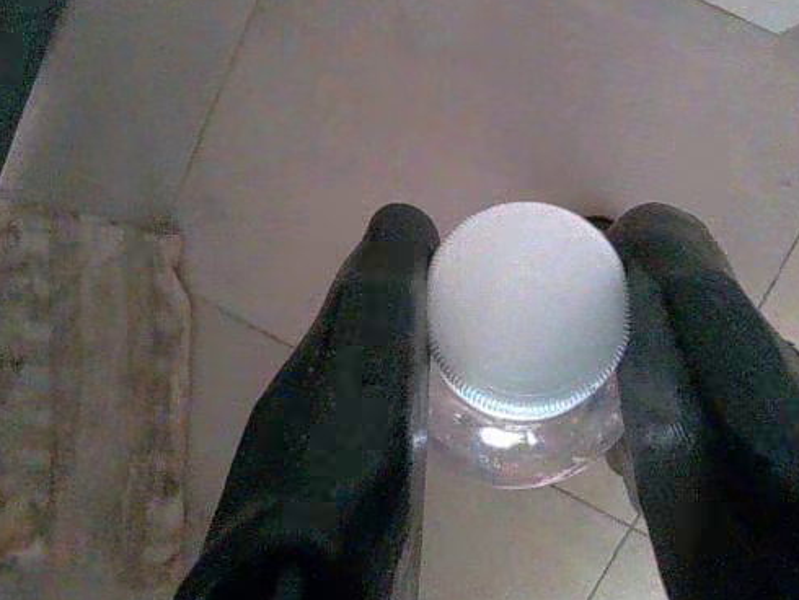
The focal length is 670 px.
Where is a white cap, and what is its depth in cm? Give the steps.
Pixel: (525, 305)
Opposite edges: (527, 202), (527, 419)
Apparent size = 419 - 202 = 217 px
Actual size: about 2.8 cm
Depth = focal length * actual size / apparent size = 670 * 2.8 / 217 = 8.6 cm
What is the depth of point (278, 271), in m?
0.708
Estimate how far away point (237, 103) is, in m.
0.706
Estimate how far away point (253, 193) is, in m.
0.708
